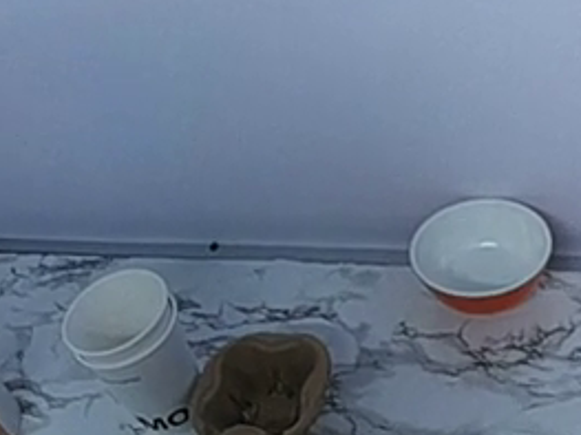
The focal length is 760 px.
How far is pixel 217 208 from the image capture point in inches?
30.97

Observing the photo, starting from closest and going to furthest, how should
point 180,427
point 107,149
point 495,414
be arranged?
1. point 495,414
2. point 180,427
3. point 107,149

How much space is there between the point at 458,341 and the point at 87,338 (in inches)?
11.82

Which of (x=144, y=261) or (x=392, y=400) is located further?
(x=144, y=261)

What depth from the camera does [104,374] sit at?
0.548 m

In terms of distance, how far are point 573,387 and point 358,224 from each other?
0.887 ft

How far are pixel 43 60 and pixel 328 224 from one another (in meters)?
0.331

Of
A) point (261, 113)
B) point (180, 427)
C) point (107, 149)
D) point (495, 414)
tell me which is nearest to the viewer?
point (495, 414)

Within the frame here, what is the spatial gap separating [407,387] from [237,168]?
0.908 feet

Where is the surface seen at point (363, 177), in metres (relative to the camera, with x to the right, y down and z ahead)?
(0.066, -0.036, 0.695)

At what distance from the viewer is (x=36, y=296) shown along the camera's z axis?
0.825 m

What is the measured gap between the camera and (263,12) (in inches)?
24.21

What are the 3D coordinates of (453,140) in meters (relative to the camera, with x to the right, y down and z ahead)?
(0.137, -0.066, 0.632)

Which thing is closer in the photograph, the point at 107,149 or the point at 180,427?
the point at 180,427

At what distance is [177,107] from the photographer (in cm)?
71.5

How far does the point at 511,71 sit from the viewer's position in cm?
57.1

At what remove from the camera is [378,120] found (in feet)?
2.119

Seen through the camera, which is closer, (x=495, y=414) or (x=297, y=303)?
(x=495, y=414)

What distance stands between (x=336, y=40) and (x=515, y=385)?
309 millimetres

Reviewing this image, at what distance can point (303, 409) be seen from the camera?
0.545 m

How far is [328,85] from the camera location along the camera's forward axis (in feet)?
2.103

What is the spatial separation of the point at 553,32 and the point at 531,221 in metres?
0.166

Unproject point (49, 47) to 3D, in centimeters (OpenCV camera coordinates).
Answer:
(-23.7, -17.0, 71.8)
